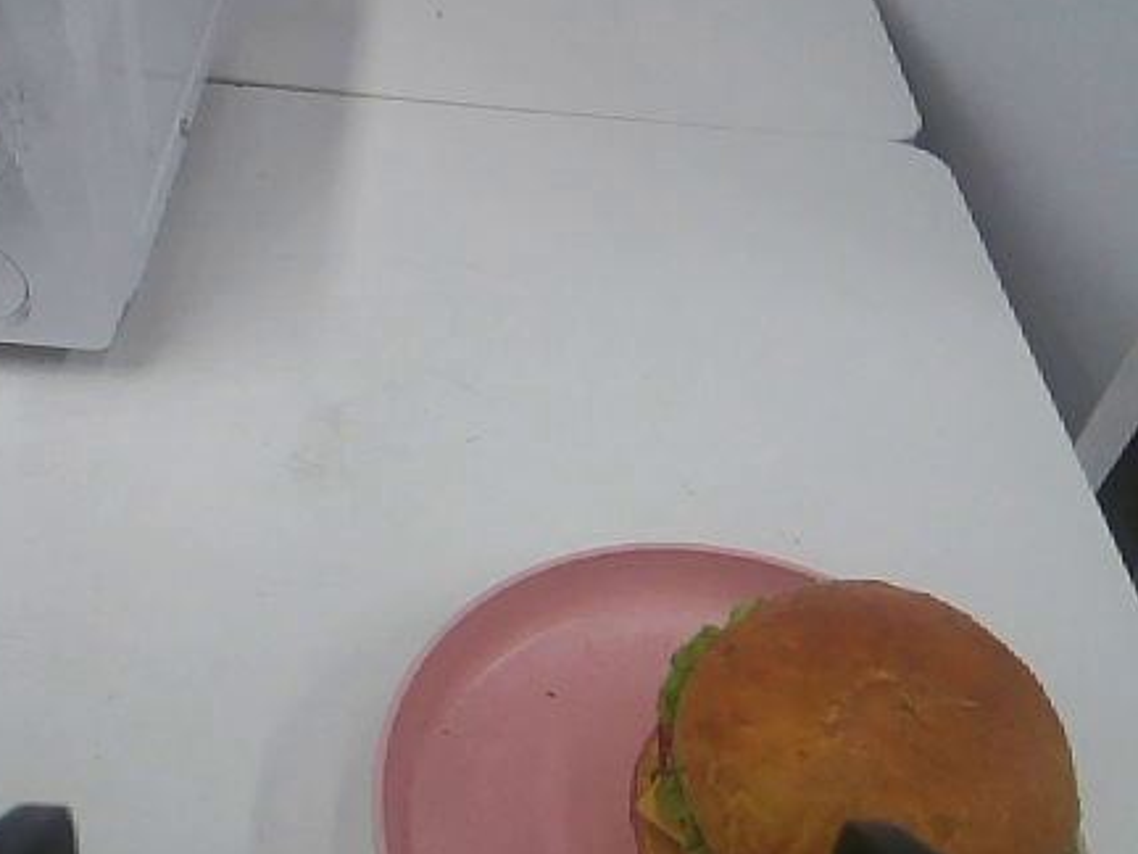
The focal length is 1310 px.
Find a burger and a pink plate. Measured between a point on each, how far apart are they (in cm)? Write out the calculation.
Burger: pixel (862, 770), depth ≈ 30.8 cm
Pink plate: pixel (520, 847), depth ≈ 38.7 cm
Gap across the image ≈ 8.4 cm
Depth gap = 38.7 - 30.8 = 7.9 cm
Straight-line distance = √(gap across the image² + depth gap²) = √(8.4² + 7.9²) = 11.5 cm
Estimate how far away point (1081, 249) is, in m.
0.653
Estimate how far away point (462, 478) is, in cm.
50.3
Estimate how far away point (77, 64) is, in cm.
43.6
